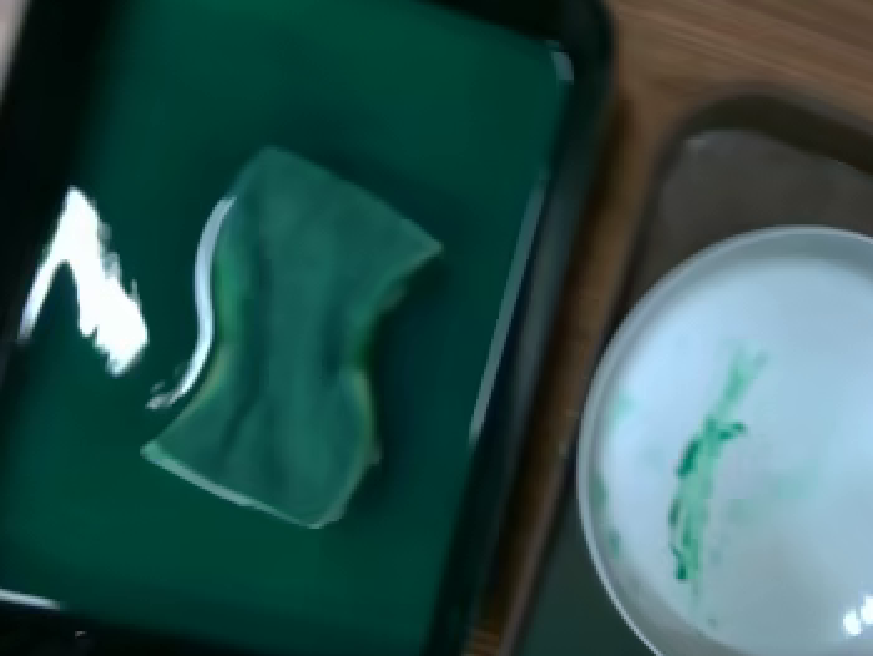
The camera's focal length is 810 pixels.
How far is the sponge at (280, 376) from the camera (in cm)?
27.2
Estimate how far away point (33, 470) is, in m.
0.283
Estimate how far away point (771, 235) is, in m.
0.308
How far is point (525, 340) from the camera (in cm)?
29.6
